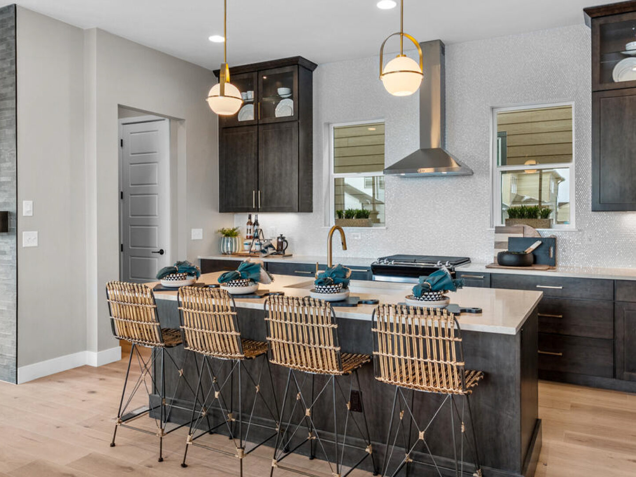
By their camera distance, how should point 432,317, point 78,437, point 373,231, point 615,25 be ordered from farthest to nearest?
point 373,231 → point 615,25 → point 78,437 → point 432,317

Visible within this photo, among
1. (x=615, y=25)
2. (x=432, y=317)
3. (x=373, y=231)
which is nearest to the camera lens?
(x=432, y=317)

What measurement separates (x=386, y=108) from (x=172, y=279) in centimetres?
303

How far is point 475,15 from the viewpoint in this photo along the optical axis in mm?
4189

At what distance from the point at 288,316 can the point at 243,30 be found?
3.18 metres

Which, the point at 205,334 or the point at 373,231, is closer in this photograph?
the point at 205,334

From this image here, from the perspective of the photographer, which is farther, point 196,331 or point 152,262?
point 152,262

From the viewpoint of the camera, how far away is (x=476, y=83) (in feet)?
15.8

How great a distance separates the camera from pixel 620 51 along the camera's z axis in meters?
4.03

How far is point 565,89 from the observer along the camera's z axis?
174 inches

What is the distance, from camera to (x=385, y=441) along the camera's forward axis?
2.63 metres

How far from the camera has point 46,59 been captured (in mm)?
4400

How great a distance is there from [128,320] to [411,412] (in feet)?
5.39

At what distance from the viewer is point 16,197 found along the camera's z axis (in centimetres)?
420

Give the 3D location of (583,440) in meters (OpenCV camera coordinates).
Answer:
(1.56, 1.19, 2.97)

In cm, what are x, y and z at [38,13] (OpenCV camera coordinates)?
(-225, -182, 434)

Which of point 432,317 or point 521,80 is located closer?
point 432,317

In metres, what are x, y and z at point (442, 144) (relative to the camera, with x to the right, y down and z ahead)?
(1.18, -0.88, 4.83)

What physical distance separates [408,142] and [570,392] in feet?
8.87

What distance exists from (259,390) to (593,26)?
3.79 metres

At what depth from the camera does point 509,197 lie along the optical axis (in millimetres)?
4824

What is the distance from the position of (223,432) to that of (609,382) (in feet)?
9.42

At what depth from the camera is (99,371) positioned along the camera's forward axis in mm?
4551
